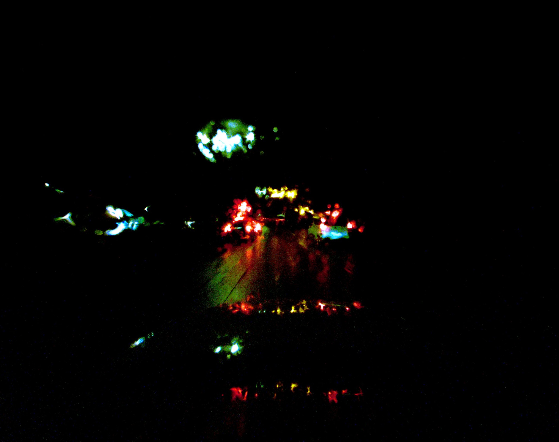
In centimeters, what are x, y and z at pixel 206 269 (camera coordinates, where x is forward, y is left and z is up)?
(671, 246, -156)

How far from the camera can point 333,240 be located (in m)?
10.9

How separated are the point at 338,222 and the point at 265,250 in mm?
4096

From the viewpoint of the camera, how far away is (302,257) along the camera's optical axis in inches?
325

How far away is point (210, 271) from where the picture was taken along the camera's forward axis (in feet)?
20.9

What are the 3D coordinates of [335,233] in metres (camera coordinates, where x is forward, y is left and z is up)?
(11.01, -2.72, -0.74)

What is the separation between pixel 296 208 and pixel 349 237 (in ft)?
200

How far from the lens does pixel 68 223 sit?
50.7 meters

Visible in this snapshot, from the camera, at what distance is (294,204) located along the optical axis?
7027 cm

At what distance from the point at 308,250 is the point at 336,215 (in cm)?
236

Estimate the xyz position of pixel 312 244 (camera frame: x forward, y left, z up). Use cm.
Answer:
(1106, -156, -129)

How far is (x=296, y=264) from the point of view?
23.5ft

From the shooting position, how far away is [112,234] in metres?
20.0

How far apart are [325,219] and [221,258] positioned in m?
5.64

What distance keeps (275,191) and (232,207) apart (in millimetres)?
11723

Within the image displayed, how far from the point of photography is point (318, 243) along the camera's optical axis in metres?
11.1

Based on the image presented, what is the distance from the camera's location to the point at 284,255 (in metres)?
8.88
